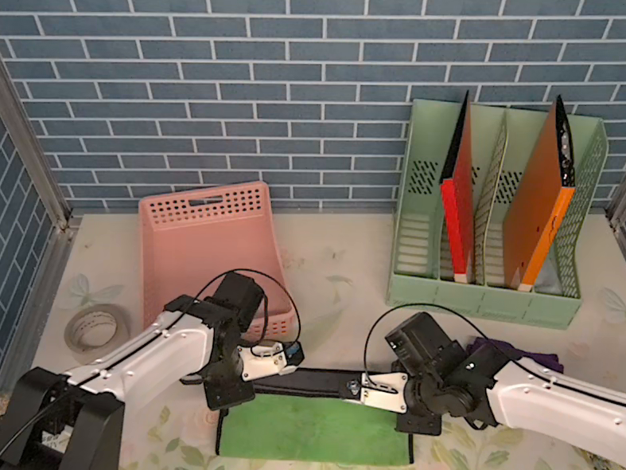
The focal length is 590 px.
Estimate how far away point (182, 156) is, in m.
1.187
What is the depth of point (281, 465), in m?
0.886
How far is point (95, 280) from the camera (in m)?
1.129
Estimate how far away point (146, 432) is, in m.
0.918
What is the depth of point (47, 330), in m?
1.058
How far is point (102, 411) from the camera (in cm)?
47.1
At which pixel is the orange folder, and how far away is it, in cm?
(530, 232), 93.5 cm
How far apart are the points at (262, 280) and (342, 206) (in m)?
0.487
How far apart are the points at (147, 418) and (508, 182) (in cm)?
78.4
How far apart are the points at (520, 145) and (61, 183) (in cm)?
90.6
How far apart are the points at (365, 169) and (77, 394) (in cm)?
80.2
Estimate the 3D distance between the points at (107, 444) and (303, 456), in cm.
45.4
